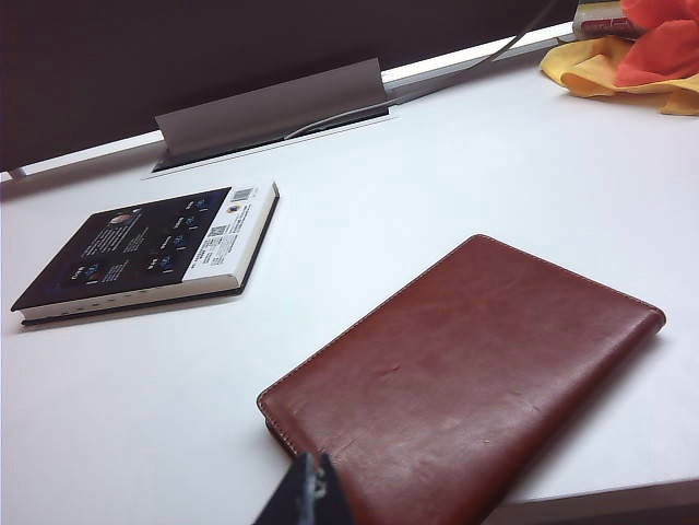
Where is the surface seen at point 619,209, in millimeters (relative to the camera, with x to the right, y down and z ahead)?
(220, -43, 416)

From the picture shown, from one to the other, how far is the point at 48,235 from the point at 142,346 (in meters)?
0.347

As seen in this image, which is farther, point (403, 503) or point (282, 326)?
point (282, 326)

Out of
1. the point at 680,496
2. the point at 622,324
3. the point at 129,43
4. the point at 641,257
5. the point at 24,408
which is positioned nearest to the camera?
the point at 680,496

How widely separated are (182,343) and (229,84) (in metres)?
0.520

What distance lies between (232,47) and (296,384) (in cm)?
61.8

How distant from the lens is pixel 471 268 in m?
0.371

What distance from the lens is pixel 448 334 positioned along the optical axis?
0.326m

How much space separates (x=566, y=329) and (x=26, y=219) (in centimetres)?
76.3

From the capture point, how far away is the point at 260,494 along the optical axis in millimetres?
293

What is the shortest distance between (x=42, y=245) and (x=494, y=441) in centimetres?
63.5

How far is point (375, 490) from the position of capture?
0.256 metres

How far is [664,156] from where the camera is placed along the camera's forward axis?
1.505 feet

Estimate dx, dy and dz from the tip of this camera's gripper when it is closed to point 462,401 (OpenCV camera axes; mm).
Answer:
(70, 43, 187)

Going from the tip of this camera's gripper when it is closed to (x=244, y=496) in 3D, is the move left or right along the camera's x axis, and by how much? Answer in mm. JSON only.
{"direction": "left", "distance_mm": 57}

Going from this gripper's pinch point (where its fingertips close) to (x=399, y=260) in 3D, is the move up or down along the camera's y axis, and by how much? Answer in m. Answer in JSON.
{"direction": "up", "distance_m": 0.037}

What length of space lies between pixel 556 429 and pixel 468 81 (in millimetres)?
586

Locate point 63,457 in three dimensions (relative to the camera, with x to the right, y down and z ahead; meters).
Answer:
(-0.209, 0.141, 0.356)

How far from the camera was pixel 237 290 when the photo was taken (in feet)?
1.519

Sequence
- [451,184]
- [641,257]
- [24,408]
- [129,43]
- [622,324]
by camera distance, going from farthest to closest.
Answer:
[129,43], [451,184], [24,408], [641,257], [622,324]

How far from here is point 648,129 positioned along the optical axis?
503 millimetres

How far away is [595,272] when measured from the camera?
0.366 meters

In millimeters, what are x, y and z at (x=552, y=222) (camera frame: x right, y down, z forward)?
(168, -33, 426)

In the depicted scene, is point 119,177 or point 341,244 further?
point 119,177

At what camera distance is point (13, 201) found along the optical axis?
0.820 m

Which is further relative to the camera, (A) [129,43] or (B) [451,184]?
(A) [129,43]

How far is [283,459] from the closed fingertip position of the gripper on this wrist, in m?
0.232
